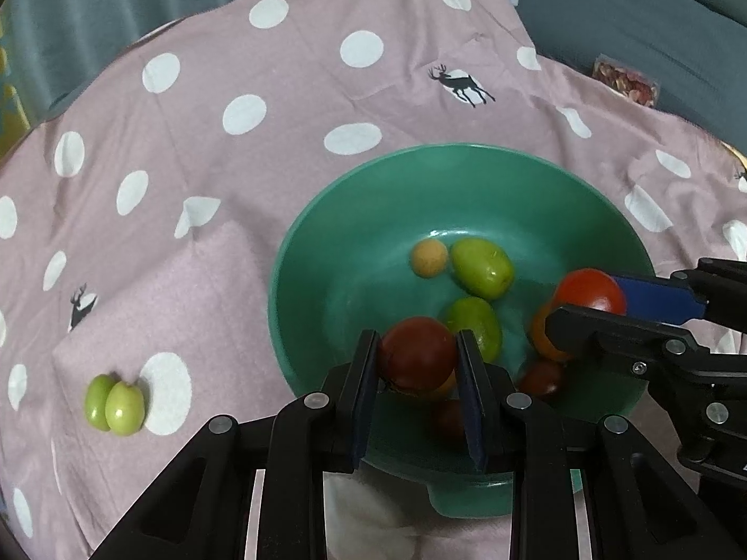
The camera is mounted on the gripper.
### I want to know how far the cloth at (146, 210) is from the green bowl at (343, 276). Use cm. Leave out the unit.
31.6

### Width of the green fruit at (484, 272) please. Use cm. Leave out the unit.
4.8

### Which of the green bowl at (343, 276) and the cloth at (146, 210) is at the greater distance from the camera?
cloth

